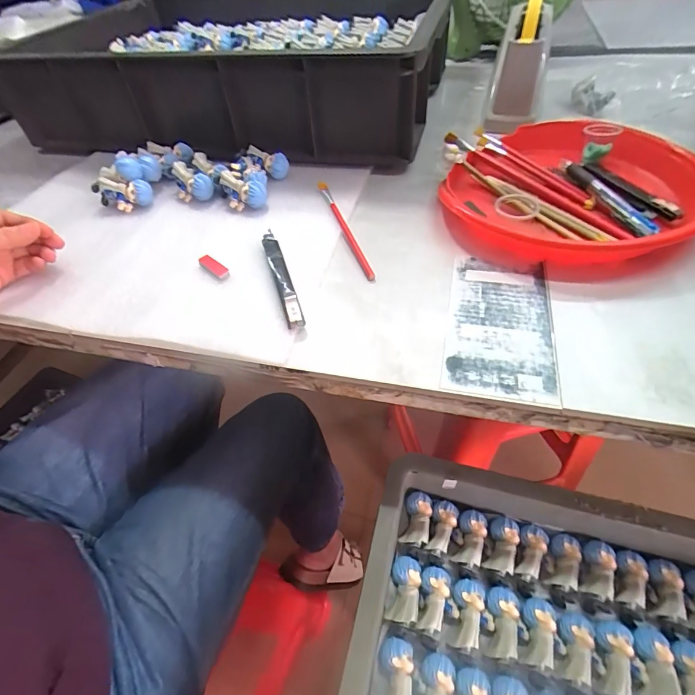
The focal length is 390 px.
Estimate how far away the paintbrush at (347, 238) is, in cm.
40.1
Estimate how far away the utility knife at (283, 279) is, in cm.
35.6
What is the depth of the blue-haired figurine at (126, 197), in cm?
46.0
